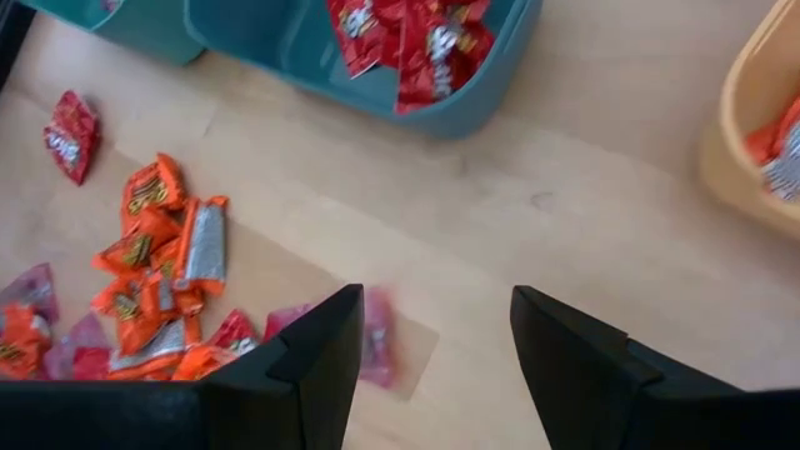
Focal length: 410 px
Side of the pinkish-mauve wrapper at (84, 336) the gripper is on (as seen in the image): right
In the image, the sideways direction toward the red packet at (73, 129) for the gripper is left.
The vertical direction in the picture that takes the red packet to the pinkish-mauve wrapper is down.
